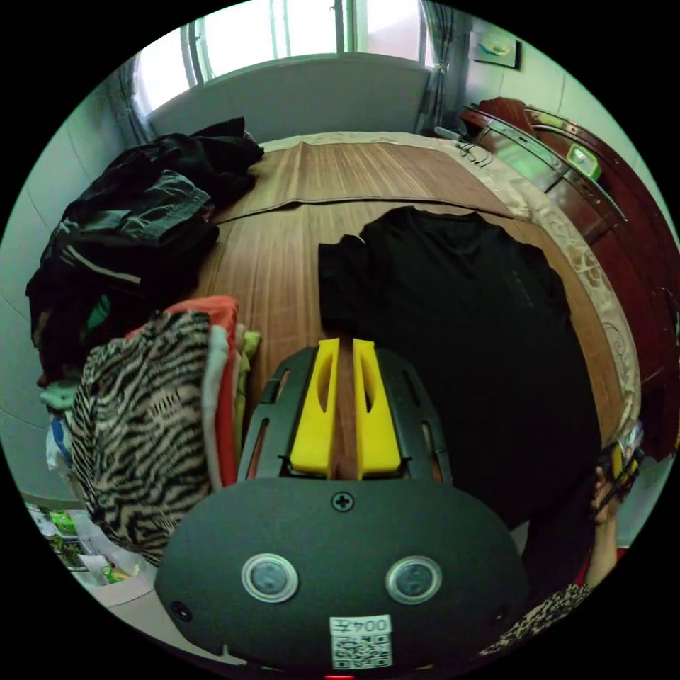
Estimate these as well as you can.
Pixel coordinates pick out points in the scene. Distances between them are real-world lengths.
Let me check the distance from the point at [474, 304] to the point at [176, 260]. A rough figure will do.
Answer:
Somewhere around 0.60 metres.
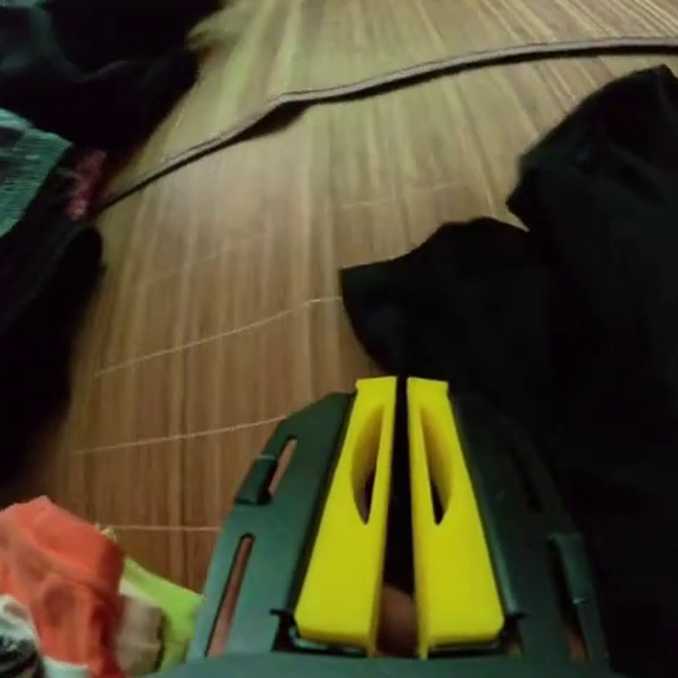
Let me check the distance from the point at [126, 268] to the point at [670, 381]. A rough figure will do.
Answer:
Somewhere around 0.40 metres.
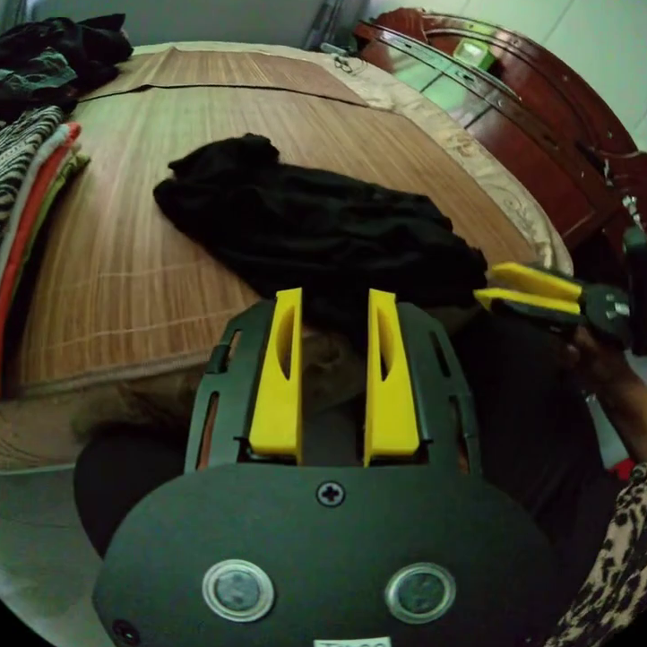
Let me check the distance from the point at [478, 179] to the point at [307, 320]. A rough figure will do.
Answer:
Somewhere around 0.83 metres.
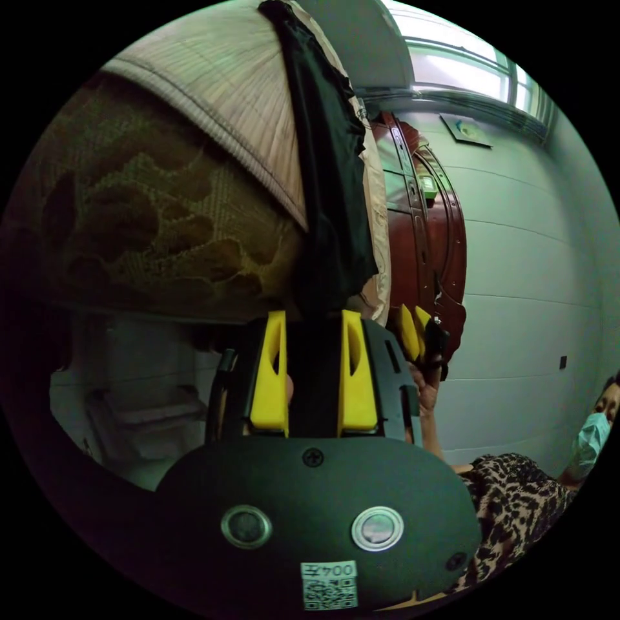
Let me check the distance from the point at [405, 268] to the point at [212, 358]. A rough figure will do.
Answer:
Somewhere around 1.07 metres.
